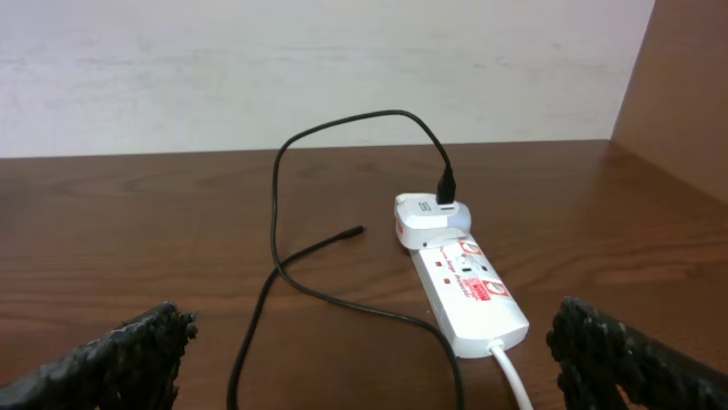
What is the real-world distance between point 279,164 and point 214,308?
0.910 ft

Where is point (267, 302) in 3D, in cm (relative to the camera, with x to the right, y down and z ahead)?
(-8.1, 8.6, 32.1)

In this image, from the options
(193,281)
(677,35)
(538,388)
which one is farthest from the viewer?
(677,35)

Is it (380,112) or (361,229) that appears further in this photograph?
(380,112)

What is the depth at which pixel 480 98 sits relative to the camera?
0.584m

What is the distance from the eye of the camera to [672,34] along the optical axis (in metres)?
0.520

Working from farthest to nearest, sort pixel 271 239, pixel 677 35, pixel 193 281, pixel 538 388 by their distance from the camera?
pixel 677 35 > pixel 271 239 > pixel 193 281 > pixel 538 388

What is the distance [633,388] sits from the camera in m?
0.064

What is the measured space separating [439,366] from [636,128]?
555mm

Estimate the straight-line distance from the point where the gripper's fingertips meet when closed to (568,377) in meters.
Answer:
0.050

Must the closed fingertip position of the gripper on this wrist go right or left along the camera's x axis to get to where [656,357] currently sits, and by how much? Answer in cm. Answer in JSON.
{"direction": "right", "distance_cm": 5.1}

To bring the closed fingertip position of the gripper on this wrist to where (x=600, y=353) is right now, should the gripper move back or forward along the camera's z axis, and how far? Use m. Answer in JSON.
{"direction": "back", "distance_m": 0.021}

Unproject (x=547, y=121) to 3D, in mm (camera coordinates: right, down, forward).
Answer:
(316, -138, 619)

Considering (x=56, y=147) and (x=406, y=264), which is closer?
(x=406, y=264)

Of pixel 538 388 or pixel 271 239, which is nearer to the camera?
pixel 538 388

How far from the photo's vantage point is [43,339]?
29.0 cm

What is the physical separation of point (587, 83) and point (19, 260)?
2.592 ft

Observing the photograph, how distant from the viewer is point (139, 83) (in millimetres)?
509

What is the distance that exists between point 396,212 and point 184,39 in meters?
0.375

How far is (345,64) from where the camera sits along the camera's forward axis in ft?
1.744

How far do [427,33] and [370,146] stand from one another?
0.187 m

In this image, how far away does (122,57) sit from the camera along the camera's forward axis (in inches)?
19.33

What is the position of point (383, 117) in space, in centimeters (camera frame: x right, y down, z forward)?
(3.7, -13.4, 58.2)

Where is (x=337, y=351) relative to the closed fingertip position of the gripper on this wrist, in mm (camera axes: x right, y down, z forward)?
(-17, 77, 183)

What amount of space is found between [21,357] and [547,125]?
71.5 centimetres

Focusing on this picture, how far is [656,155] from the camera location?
0.554 meters

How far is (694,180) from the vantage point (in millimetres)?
498
